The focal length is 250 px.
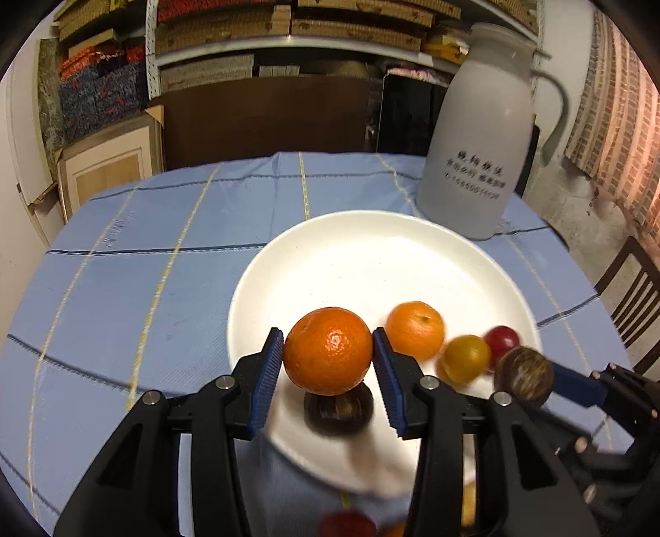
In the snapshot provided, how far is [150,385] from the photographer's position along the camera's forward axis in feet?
0.493

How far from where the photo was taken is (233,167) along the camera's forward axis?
40.8 cm

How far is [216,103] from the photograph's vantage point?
2.442 feet

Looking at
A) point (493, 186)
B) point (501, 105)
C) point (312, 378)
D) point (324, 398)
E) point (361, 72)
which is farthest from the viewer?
point (361, 72)

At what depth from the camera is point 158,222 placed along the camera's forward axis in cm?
29.4

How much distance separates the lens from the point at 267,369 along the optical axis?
0.301 ft

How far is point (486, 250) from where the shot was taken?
301 millimetres

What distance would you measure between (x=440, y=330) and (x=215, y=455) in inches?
6.11

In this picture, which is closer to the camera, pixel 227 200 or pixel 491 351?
pixel 491 351

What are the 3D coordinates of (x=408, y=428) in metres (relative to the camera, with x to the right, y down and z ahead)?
(0.025, 0.047, 0.062)

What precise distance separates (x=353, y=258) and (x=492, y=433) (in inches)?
8.23

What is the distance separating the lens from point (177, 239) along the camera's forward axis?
0.271 m

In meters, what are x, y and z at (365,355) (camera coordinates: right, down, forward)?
(0.018, 0.037, 0.108)

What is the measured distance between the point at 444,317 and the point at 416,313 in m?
0.070

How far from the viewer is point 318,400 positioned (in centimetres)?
13.3

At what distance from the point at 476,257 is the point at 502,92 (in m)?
0.204

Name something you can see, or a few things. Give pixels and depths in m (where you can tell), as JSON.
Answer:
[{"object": "mandarin", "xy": [328, 351], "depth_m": 0.103}, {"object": "water chestnut", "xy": [338, 409]}, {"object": "white plate", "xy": [371, 248], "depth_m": 0.260}]

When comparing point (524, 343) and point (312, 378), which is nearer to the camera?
point (312, 378)
